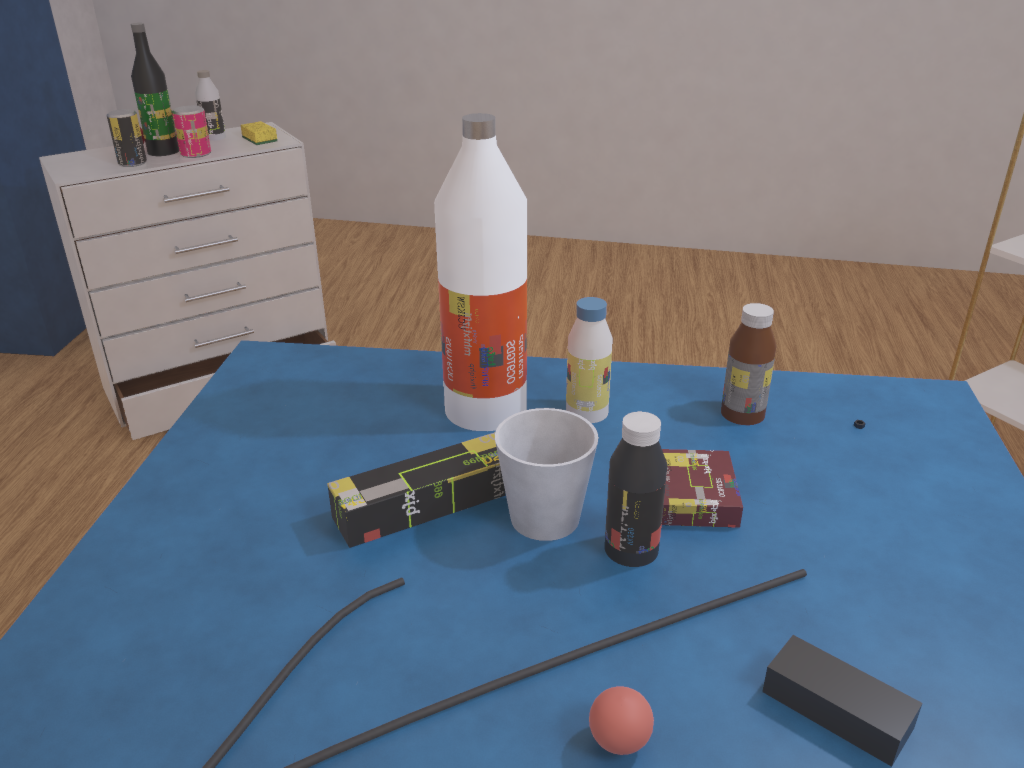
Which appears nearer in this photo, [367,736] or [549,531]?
[367,736]

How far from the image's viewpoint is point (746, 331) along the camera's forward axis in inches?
35.63

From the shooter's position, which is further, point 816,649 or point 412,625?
point 412,625

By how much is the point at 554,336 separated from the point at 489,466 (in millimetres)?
2018

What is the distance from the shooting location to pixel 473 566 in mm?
766

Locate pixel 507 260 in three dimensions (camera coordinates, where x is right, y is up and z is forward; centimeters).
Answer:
(-0.4, 11.6, 85.1)

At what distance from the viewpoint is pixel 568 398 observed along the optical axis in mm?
952

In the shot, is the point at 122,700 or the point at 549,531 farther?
the point at 549,531

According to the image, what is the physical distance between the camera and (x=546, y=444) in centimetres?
82.2

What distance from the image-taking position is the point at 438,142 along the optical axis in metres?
3.435

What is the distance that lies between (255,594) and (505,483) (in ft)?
0.737

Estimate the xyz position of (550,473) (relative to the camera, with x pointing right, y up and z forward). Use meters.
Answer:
(0.031, -0.073, 0.741)

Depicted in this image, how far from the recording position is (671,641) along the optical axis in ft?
2.274

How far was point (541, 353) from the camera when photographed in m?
2.728

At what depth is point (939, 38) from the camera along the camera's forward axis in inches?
113.56

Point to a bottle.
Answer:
(482, 282)

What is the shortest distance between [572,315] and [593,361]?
204.4 centimetres

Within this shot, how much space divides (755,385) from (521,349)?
241 mm

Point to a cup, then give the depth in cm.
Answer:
(545,487), 75.1 cm
